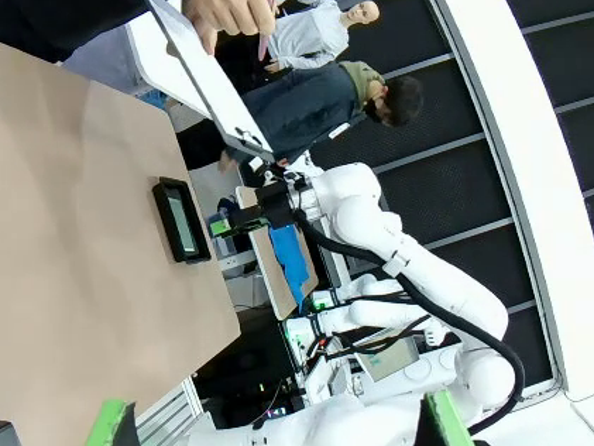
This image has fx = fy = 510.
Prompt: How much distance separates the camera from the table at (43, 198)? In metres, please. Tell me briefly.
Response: Approximately 0.65 m.

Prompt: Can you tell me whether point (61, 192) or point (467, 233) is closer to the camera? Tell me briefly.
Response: Point (61, 192), by the look of it.

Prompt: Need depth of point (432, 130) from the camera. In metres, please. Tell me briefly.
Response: 4.81 m.

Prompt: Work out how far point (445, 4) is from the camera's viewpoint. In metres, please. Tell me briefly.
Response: It's 4.49 m away.

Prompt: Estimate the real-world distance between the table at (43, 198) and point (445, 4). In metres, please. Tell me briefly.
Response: Best guess: 4.71 m.

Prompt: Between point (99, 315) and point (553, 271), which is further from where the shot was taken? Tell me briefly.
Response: Looks like point (553, 271).

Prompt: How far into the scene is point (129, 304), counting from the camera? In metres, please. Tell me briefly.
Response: 0.78 m or so.

